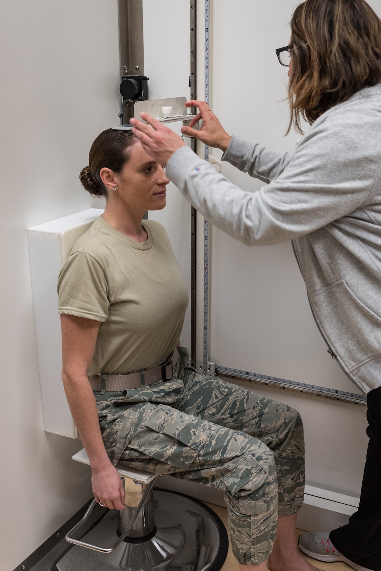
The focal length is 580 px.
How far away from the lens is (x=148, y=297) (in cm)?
161

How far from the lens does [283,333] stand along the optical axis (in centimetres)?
200

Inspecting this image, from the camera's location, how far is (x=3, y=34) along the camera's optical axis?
1.56 m

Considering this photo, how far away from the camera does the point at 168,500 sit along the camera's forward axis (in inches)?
84.7

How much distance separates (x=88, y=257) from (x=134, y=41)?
0.96 meters

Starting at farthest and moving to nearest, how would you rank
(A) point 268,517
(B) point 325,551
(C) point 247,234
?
(B) point 325,551 → (A) point 268,517 → (C) point 247,234

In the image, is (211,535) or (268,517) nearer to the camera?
(268,517)

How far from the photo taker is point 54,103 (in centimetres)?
179

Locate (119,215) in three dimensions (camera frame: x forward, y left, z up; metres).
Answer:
(1.66, 0.20, 0.20)

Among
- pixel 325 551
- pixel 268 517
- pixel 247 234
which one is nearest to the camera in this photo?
pixel 247 234

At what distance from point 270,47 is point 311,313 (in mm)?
840

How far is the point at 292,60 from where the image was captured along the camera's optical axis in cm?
134

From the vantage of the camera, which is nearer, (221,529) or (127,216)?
(127,216)

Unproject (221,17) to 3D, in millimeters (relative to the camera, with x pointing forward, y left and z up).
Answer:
(1870, -97, 835)

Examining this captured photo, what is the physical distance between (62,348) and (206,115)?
79 cm

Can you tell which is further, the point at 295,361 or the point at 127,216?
the point at 295,361

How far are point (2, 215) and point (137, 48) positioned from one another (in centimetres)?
83

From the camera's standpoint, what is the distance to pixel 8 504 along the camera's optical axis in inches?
67.8

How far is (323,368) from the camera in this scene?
6.43 ft

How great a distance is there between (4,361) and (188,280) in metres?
0.74

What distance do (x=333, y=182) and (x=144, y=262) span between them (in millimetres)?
645

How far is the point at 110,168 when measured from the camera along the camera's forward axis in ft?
5.32

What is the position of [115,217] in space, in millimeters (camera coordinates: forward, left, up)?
(1663, 212, 191)
